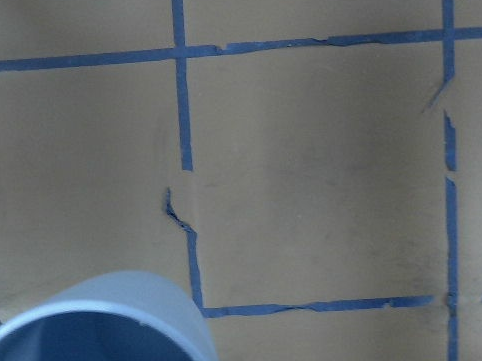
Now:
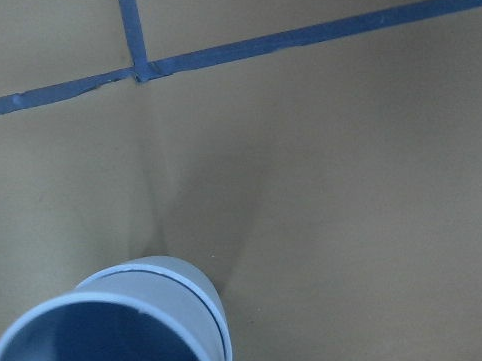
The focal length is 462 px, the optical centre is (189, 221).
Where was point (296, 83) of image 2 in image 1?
[13, 94]
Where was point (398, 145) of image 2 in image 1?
[76, 144]
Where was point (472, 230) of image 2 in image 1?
[122, 207]
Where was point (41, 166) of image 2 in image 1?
out of view
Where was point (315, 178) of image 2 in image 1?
[21, 158]
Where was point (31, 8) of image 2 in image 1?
out of view
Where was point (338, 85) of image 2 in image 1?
[40, 99]
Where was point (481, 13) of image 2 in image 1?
[133, 66]
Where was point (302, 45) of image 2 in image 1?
[18, 70]
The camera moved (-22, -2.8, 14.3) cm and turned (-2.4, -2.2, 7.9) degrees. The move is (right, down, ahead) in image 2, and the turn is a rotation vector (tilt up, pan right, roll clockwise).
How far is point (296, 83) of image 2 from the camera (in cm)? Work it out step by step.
Match in image 1: (13, 94)
Lens distortion: small
With the camera's turn undone = (13, 94) rotated by (2.4, 2.2, -7.9) degrees = (14, 99)
Disparity in x = 14 - 296 = -282 px
Pixels from centre = 14 - 189 = -175 px
Depth = (focal length * move right - pixels from centre * move ahead) / disparity = (462 * (-22) - (-175) * 14.3) / (-282) = (-10164 - (-2502.5)) / (-282) = -7661.5 / (-282) = 27.2 cm
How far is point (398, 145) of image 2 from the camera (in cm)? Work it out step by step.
Match in image 1: (76, 144)
Lens distortion: small
With the camera's turn undone = (76, 144) rotated by (2.4, 2.2, -7.9) degrees = (83, 140)
Disparity in x = 83 - 398 = -315 px
Pixels from centre = 83 - 189 = -106 px
Depth = (focal length * move right - pixels from centre * move ahead) / disparity = (462 * (-22) - (-106) * 14.3) / (-315) = (-10164 - (-1515.8)) / (-315) = -8648.2 / (-315) = 27.5 cm
